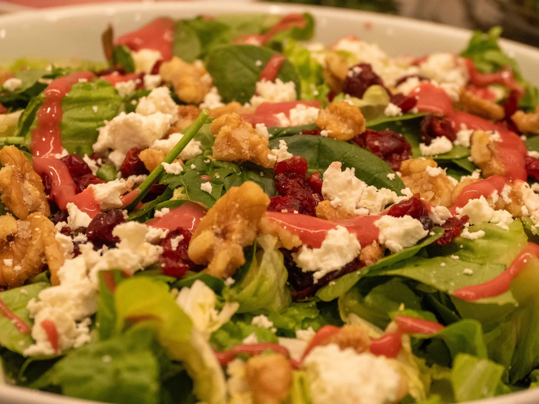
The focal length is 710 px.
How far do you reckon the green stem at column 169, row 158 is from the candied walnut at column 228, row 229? 37 millimetres
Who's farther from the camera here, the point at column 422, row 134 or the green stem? The point at column 422, row 134
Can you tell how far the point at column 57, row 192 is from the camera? 219 millimetres
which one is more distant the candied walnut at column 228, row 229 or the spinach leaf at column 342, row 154 The spinach leaf
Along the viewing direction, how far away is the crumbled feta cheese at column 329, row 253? 194 millimetres
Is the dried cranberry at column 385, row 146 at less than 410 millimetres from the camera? Yes
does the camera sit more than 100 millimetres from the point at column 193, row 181 Yes
